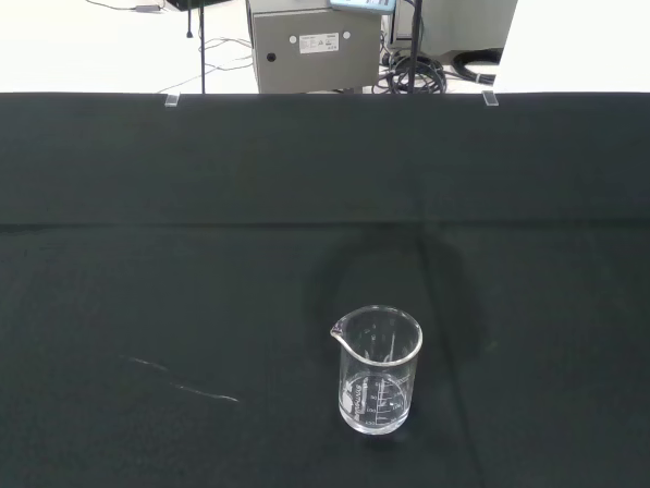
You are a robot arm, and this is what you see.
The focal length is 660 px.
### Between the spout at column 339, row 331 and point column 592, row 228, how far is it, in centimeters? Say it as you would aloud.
forty-two centimetres

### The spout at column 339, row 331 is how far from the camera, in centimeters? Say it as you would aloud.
fifty-five centimetres

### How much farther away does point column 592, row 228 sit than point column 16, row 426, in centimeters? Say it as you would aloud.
twenty-three centimetres

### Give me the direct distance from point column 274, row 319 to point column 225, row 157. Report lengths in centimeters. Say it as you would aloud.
thirty-two centimetres

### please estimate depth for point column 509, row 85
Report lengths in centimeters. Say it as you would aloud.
two hundred seventeen centimetres

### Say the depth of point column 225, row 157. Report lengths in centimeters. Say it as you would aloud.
ninety-two centimetres

